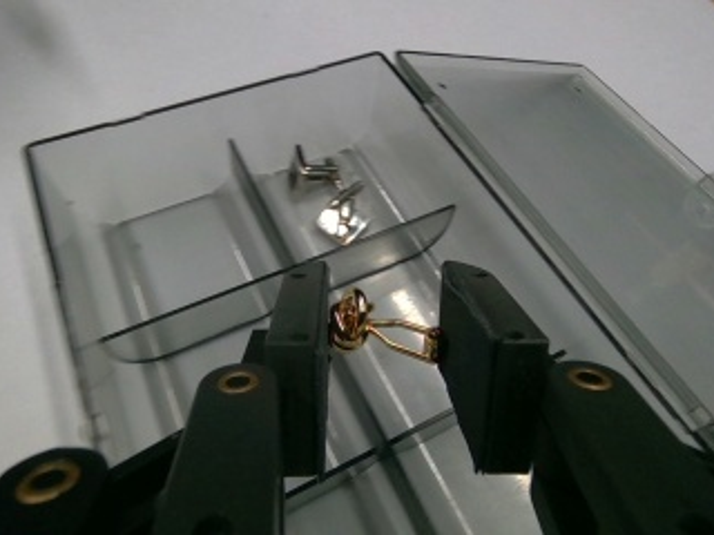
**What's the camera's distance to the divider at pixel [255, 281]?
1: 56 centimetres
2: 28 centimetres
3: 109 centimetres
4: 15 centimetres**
4: 15 centimetres

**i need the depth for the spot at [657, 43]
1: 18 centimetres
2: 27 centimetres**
2: 27 centimetres

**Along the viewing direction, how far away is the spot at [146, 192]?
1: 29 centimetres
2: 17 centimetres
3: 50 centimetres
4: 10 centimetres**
2: 17 centimetres

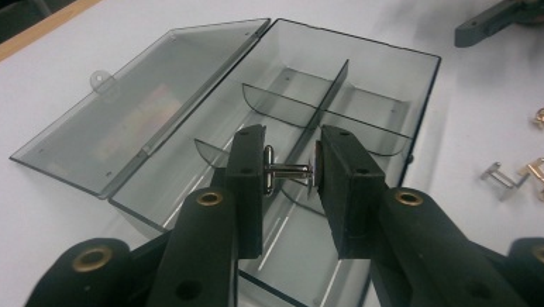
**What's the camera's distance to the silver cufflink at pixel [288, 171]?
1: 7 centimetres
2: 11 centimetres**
2: 11 centimetres

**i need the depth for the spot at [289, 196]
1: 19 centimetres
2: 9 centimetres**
1: 19 centimetres

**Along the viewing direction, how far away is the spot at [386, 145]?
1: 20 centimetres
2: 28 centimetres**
1: 20 centimetres

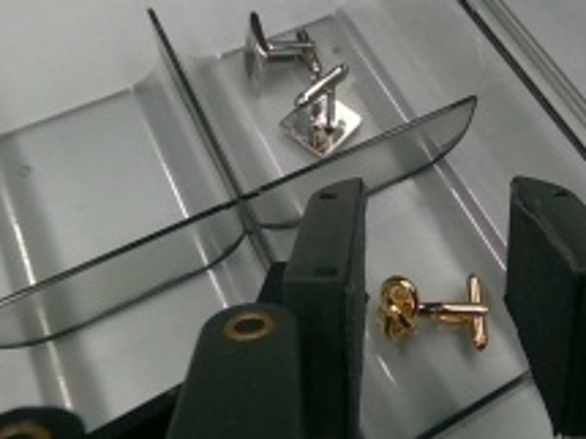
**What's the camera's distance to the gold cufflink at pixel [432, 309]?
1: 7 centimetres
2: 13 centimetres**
2: 13 centimetres

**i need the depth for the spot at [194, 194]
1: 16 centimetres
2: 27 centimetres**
1: 16 centimetres

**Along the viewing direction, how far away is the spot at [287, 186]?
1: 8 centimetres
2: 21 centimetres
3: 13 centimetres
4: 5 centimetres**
3: 13 centimetres

